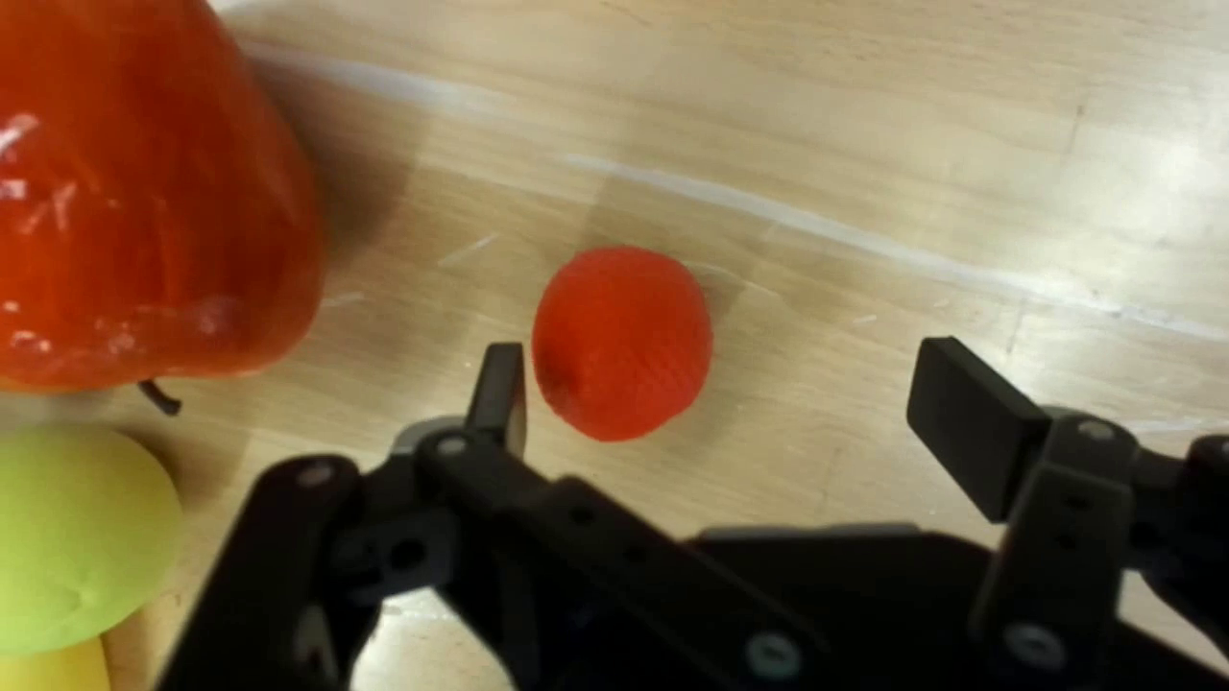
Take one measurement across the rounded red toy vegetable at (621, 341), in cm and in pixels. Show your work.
Physical span ≈ 4.3 cm
Opposite edges: (610, 247), (633, 437)
Span in the image = √((633 - 610)² + (437 - 247)²) = 191 px
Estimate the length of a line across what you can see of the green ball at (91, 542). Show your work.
Physical span ≈ 5.7 cm
Opposite edges: (91, 426), (91, 636)
Span in the image = 636 - 426 = 210 px
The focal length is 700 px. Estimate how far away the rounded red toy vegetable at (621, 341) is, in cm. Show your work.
Distance = focal length · physical span / span in the image = 700 · 4.3 / 191 = 15.8 cm
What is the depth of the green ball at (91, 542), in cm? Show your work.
Distance = focal length · physical span / span in the image = 700 · 5.7 / 210 = 19.0 cm
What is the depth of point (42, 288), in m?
0.123
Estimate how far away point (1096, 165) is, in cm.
16.3
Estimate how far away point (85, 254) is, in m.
0.124
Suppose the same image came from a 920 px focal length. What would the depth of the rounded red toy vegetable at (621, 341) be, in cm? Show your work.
Distance = focal length · physical span / span in the image = 920 · 4.3 / 191 = 20.7 cm
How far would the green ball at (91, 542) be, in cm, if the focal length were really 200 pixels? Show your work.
Distance = focal length · physical span / span in the image = 200 · 5.7 / 210 = 5.4 cm
